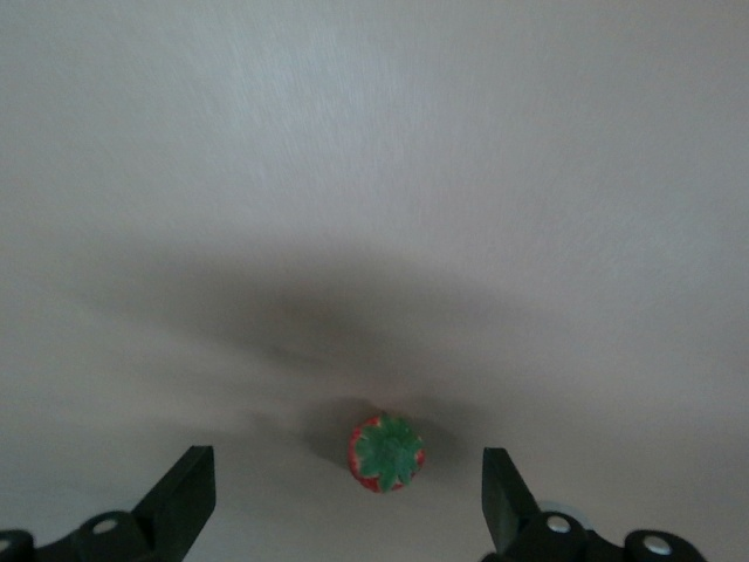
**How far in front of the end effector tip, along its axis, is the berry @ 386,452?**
The berry @ 386,452 is 2.2 cm ahead.

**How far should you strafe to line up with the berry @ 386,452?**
Close to 1.4 cm right.

